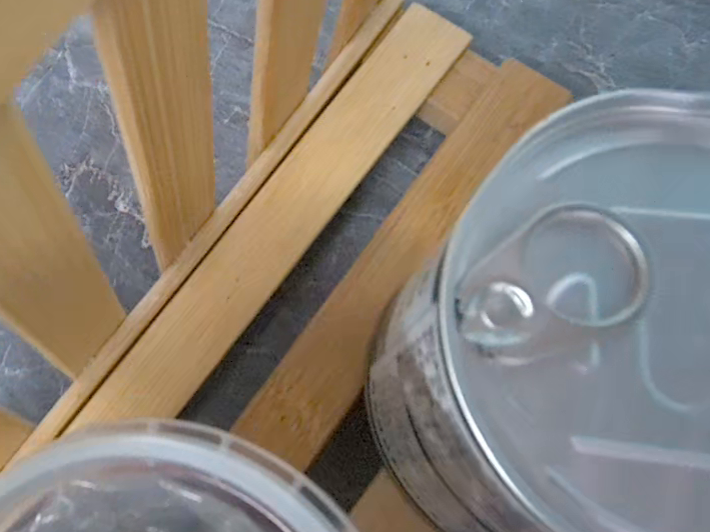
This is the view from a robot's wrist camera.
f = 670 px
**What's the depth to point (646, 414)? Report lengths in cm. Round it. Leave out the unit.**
12

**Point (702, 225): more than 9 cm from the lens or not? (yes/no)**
yes

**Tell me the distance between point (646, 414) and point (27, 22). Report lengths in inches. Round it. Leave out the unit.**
4

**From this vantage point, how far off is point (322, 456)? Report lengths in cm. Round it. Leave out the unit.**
17

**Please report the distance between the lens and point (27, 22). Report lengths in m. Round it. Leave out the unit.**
0.07

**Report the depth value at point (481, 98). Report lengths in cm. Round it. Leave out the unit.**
21

